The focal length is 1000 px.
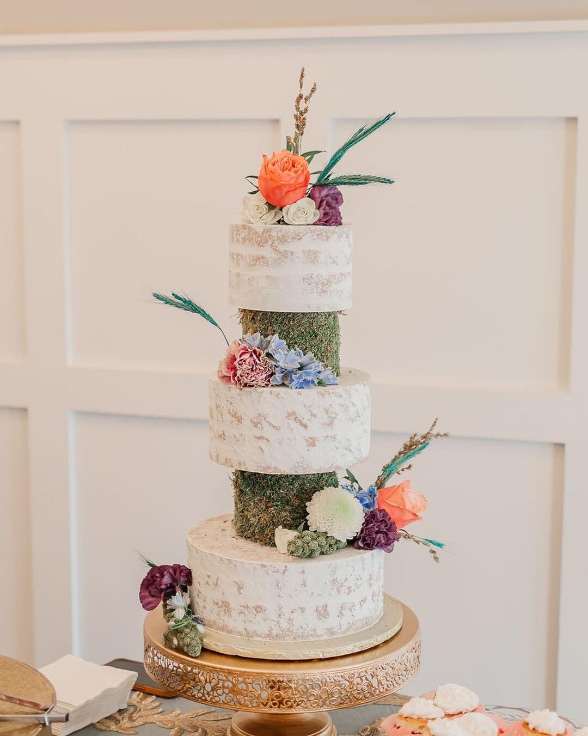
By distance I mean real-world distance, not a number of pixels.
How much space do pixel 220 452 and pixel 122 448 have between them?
1.09 m

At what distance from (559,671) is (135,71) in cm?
172

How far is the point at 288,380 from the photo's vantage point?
1.48 meters

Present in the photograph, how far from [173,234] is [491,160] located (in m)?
0.78

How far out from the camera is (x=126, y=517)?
2.58 metres

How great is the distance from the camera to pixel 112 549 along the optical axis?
260 centimetres

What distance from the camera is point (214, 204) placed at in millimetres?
2404

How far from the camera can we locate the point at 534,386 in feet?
7.38

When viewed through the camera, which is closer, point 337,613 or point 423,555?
point 337,613

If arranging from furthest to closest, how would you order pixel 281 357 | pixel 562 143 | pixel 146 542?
pixel 146 542, pixel 562 143, pixel 281 357

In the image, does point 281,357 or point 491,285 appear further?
point 491,285

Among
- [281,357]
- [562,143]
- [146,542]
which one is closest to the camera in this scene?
[281,357]

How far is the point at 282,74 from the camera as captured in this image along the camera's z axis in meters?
2.30

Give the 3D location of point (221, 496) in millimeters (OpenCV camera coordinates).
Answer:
(-178, 316, 2469)

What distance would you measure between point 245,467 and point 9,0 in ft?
5.14

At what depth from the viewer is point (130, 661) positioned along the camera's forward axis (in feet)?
6.51

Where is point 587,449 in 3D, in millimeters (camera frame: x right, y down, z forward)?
(646, 180, 2201)

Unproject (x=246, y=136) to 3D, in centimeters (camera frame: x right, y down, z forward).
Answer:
(-11, -55, 237)

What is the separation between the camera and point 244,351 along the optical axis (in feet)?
4.83

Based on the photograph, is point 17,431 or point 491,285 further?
point 17,431

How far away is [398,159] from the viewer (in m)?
2.27

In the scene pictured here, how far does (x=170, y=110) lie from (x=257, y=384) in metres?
1.16

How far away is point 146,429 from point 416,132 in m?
0.99
